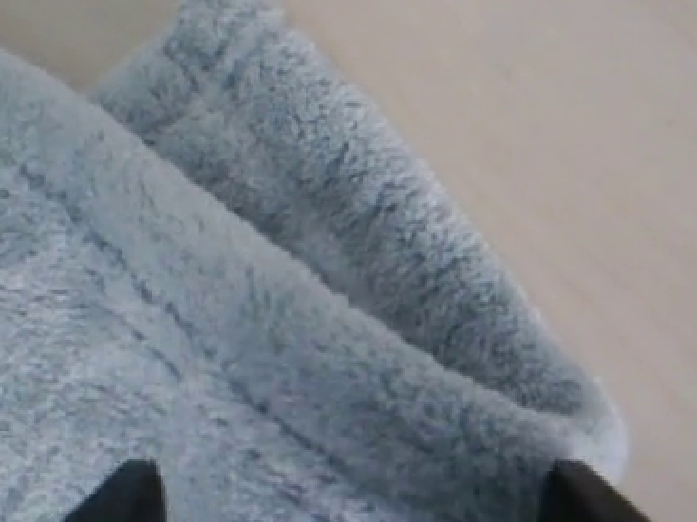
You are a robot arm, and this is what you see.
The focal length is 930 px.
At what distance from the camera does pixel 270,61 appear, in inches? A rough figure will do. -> About 7 in
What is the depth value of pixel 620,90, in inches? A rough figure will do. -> About 6 in
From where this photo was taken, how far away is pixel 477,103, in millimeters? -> About 167 mm
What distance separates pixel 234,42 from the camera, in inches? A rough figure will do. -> About 7 in
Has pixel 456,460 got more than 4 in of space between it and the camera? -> Yep
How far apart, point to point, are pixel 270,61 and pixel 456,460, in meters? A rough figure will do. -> About 0.08 m
